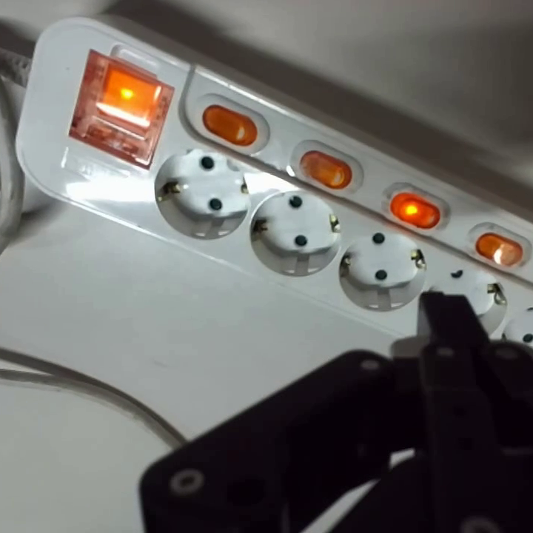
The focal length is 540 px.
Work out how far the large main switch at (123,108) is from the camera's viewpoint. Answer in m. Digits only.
0.21
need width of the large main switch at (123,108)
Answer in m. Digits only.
0.03
